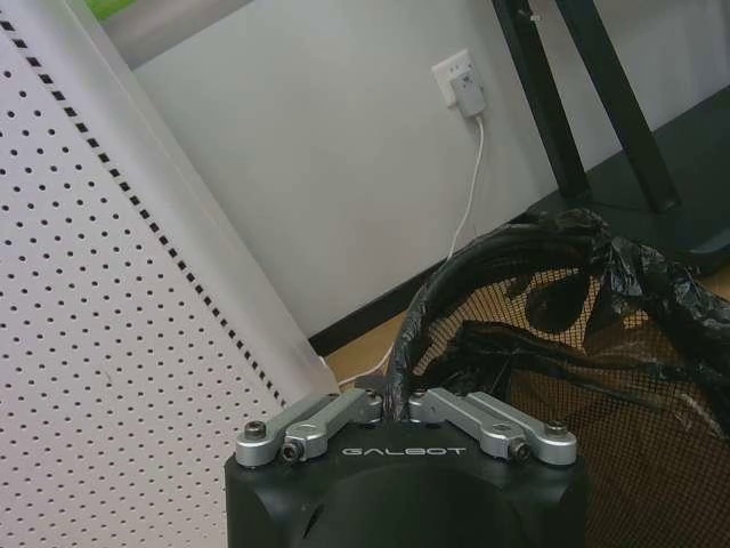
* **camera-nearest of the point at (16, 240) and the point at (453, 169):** The point at (16, 240)
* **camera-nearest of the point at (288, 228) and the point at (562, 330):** The point at (562, 330)
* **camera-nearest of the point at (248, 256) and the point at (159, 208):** The point at (159, 208)
